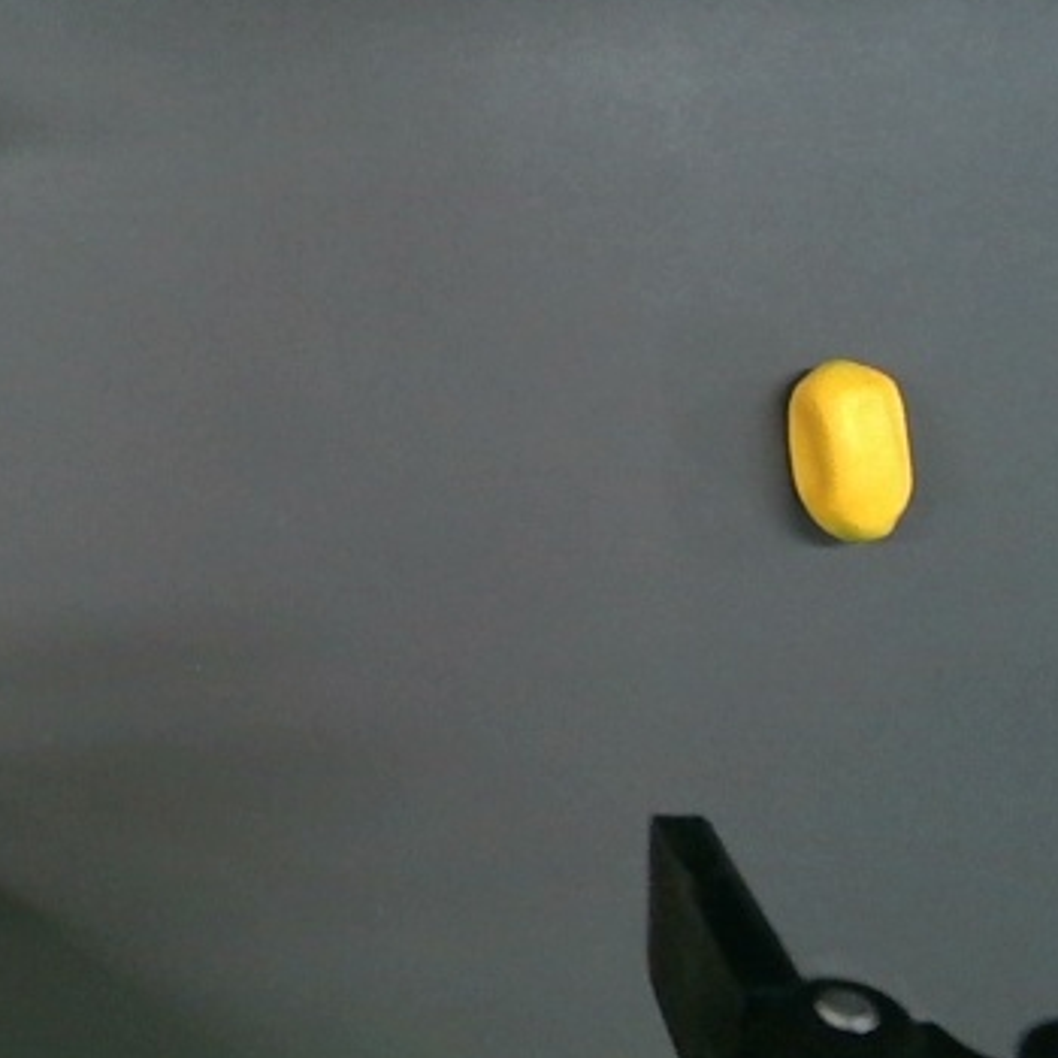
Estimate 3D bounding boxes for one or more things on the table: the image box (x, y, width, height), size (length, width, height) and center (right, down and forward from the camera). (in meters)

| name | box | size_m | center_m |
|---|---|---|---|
| yellow oblong object | [789, 360, 124, 181] | [0.079, 0.046, 0.039] | [0.141, -0.037, 0.555] |

